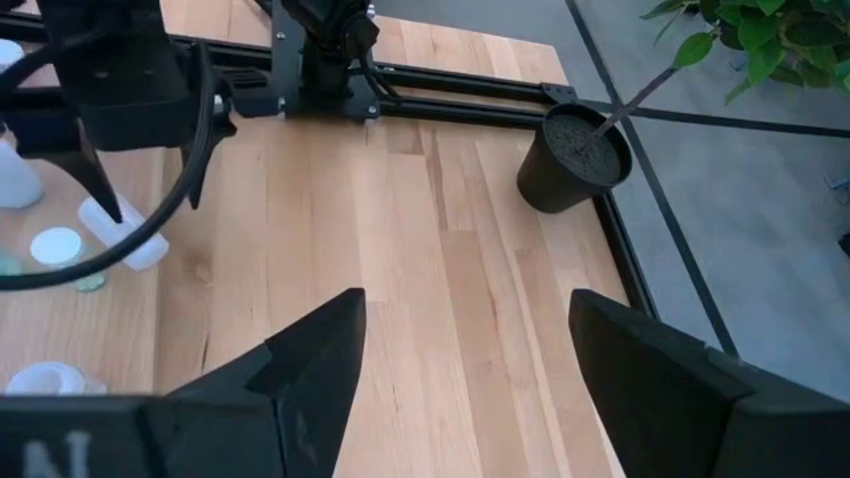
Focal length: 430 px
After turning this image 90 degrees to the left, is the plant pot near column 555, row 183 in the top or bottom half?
Top.
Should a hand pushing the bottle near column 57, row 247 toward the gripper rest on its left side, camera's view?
Yes.
